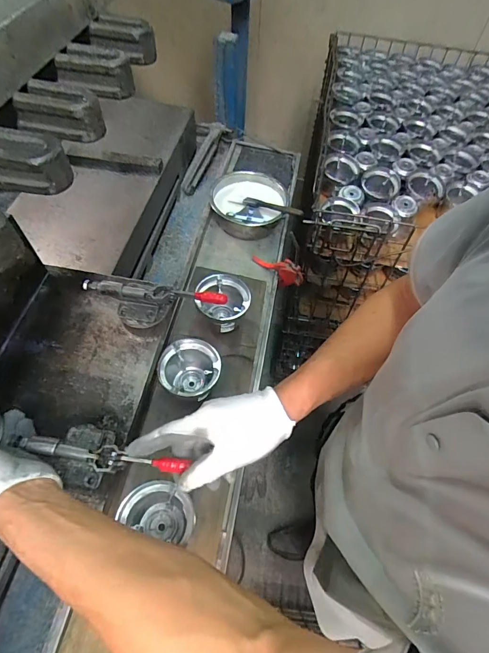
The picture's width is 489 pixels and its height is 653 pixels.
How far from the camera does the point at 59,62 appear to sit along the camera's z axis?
11.93 inches

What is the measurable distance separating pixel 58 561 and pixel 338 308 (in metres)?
0.92

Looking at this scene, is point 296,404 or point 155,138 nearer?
point 296,404

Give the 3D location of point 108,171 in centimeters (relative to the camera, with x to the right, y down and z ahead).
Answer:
(-28.5, -32.6, 78.1)

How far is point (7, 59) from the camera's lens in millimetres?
256

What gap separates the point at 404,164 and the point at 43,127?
33.25 inches

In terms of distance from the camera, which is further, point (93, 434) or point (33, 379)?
point (33, 379)

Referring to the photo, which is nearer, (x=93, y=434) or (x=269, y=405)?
(x=269, y=405)

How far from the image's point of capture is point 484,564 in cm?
17.2

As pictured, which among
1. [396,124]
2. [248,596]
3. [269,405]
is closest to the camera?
[248,596]

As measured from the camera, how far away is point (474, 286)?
239 mm

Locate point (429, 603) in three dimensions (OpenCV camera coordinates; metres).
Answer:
(0.104, 0.155, 0.198)

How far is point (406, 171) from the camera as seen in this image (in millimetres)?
868

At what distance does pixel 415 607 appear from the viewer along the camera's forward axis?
206 millimetres

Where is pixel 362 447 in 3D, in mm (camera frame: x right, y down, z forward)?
(112, 114, 339)

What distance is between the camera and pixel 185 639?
252 millimetres

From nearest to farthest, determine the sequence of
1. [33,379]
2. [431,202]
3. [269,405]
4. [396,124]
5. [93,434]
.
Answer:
1. [269,405]
2. [93,434]
3. [33,379]
4. [431,202]
5. [396,124]

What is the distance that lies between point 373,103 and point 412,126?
0.436 ft

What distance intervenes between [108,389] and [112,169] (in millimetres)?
521

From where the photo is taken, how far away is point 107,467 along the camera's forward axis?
14.50 inches

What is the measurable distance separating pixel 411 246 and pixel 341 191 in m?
0.21

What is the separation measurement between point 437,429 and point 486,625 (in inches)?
3.72

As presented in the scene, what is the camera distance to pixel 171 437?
1.146ft
